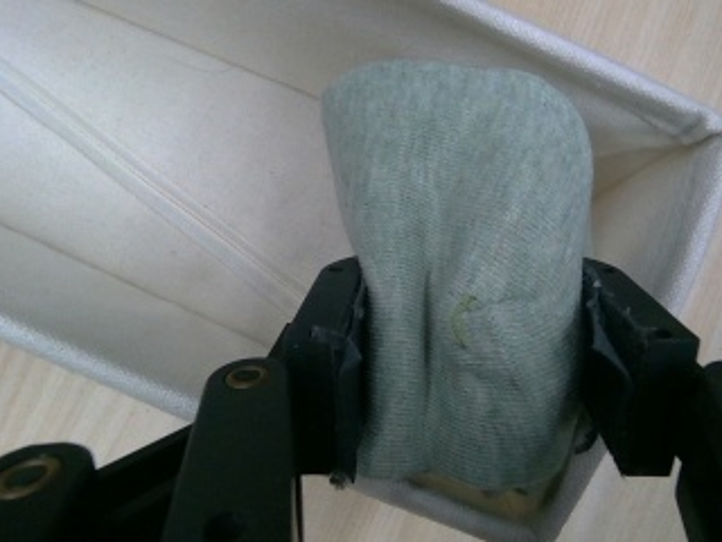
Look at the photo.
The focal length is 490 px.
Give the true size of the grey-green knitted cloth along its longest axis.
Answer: Approximately 7.3 cm.
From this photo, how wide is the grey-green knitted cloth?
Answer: Approximately 3.8 cm.
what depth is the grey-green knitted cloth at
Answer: Approximately 8.8 cm.
